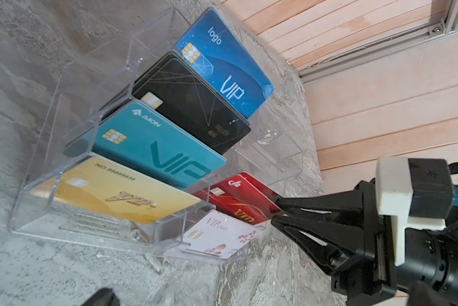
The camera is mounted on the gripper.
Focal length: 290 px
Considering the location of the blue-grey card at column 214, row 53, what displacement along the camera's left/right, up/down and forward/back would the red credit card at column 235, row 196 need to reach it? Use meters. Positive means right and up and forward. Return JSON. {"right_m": -0.007, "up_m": 0.094, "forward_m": -0.063}
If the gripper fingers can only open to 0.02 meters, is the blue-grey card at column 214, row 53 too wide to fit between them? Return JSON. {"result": true}
